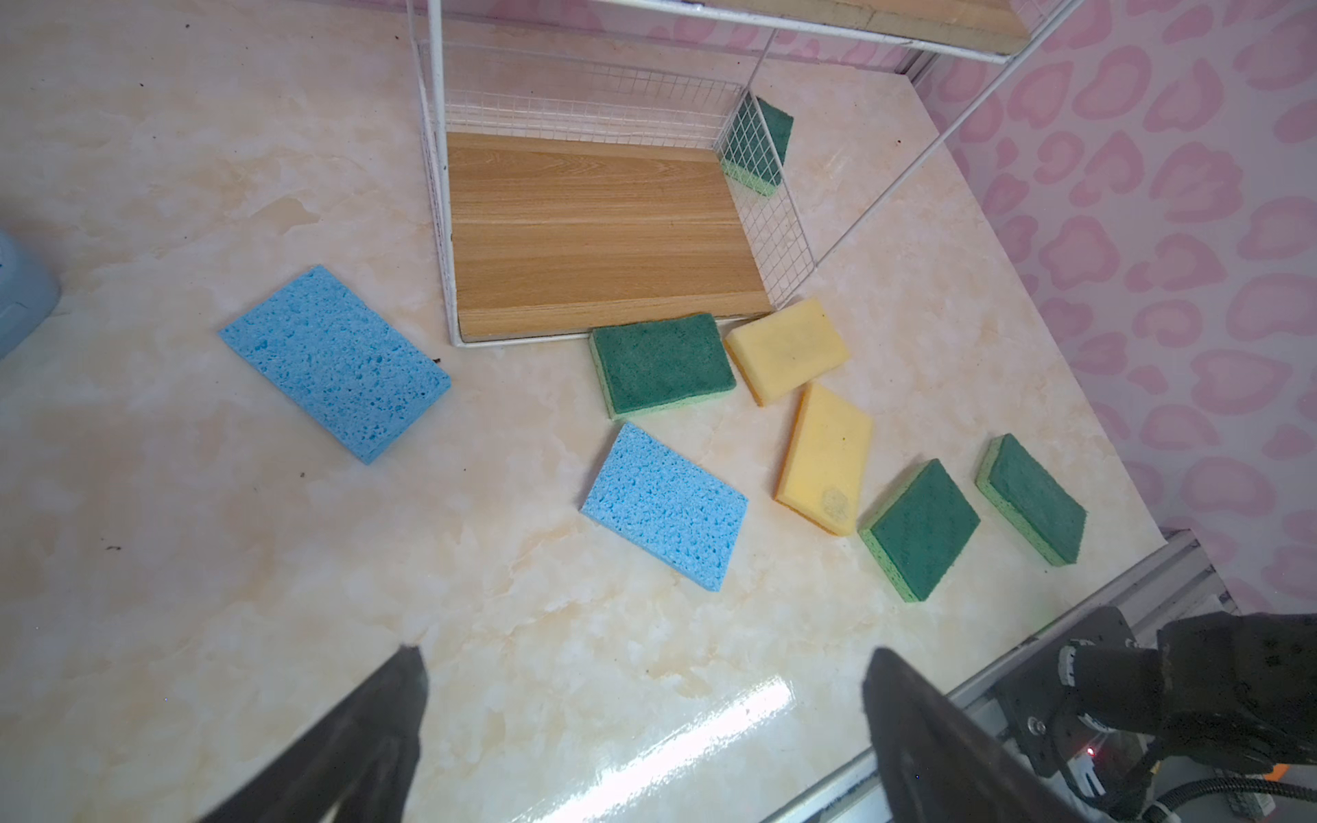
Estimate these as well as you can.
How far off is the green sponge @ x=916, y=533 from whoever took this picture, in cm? 41.1 cm
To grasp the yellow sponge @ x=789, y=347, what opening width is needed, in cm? 6.9 cm
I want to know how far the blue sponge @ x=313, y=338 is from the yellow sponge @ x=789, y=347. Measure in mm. 380 mm
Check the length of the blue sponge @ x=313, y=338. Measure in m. 0.122 m
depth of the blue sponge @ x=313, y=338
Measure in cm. 30.9 cm
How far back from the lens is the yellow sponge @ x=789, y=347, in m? 0.436 m
